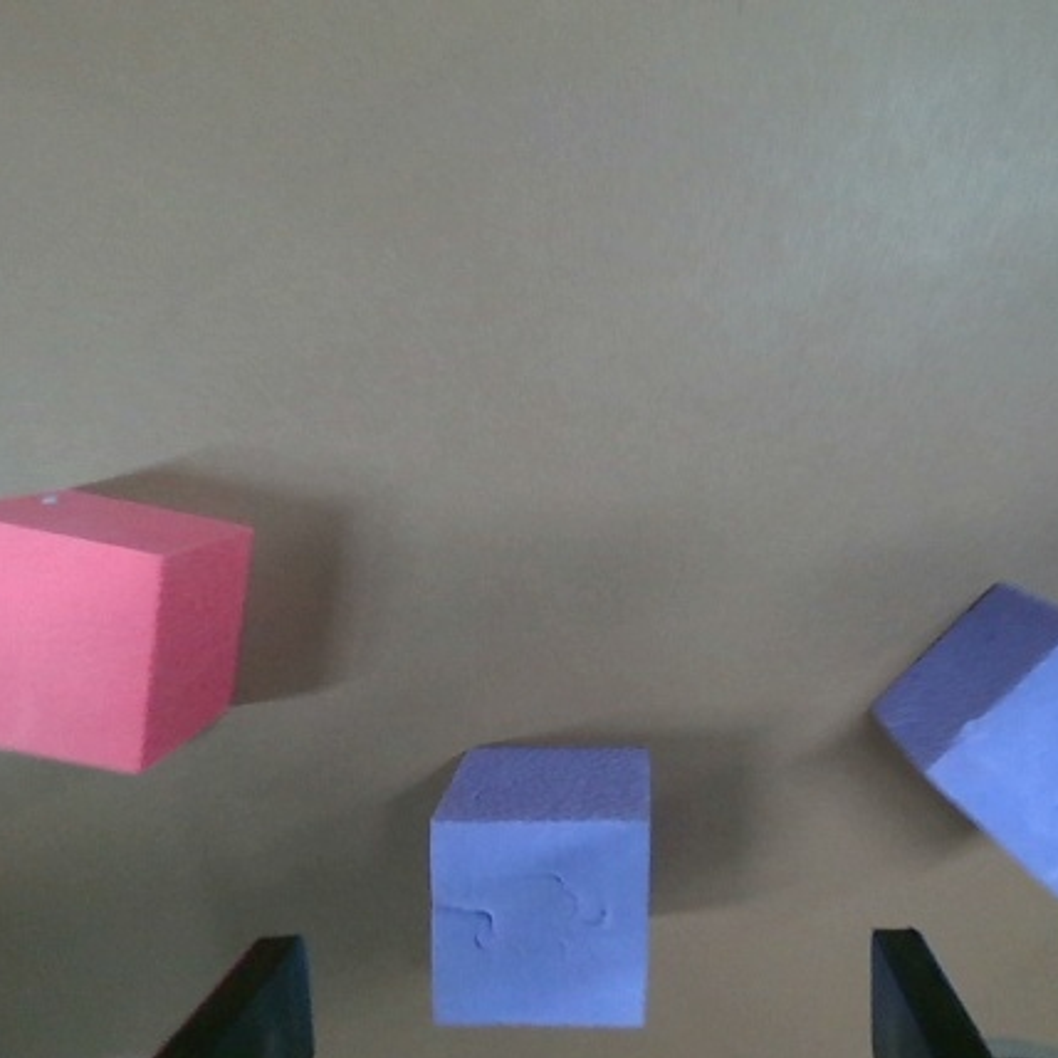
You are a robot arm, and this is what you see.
est. length of the purple block at <545, 881> (inches) ... 3.2
the purple block at <545, 881> physical width (inches) ... 2.3
distance from camera to the red block at <82, 626> (inches) ... 9.4
distance from camera to the purple block at <545, 881> (inches) ... 10.0
